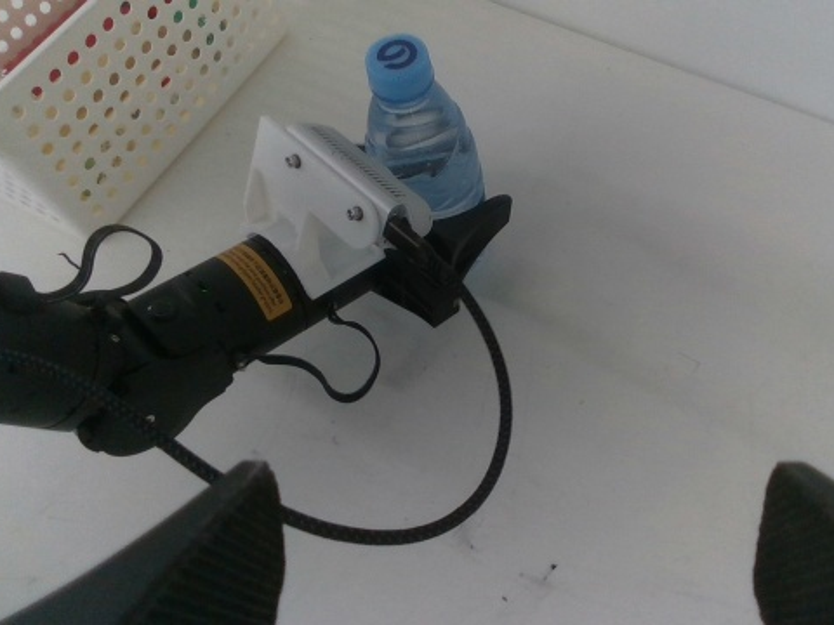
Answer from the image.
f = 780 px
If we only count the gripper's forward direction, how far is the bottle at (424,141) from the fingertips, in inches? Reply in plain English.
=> Along where the gripper points, the separation between its tips and the bottle at (424,141) is 12.4 in.
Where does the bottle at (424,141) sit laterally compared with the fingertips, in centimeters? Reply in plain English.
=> Taken left-right from the claw, the bottle at (424,141) is located 3.3 cm left.
